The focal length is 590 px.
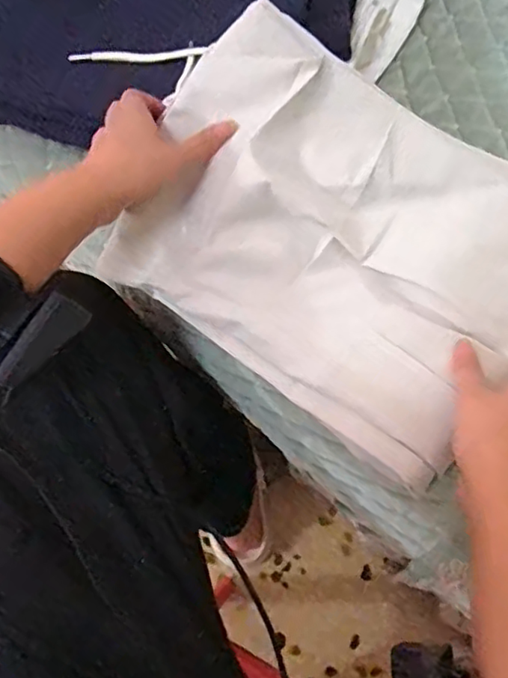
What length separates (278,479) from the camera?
2.866 feet

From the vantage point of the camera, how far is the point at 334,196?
473mm

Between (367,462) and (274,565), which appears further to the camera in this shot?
(274,565)

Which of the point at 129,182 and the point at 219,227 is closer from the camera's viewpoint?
the point at 129,182

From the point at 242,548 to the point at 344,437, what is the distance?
42.6 cm

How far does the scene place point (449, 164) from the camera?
0.46 metres

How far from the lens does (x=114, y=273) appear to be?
0.49m

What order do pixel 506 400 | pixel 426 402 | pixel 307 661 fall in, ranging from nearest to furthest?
pixel 506 400 → pixel 426 402 → pixel 307 661

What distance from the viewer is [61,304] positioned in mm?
398

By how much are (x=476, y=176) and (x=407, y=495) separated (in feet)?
0.84

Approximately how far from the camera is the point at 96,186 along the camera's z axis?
1.328ft

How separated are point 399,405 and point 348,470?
0.352 ft

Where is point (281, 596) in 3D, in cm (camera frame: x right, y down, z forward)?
(4.0, 36.0, 83.5)

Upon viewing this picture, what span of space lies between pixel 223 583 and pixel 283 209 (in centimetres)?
57.3

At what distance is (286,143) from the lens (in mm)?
466

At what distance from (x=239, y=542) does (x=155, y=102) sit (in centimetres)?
56.7

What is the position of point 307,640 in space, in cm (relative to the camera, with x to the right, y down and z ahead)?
(7.3, 40.9, 80.7)

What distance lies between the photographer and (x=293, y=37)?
48.8 cm

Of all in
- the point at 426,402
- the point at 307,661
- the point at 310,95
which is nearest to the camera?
the point at 426,402

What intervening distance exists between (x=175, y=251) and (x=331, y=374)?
15.9cm

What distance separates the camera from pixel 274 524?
861 millimetres

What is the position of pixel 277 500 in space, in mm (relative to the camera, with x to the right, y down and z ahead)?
(36, 235, 867)

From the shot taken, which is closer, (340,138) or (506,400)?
(506,400)
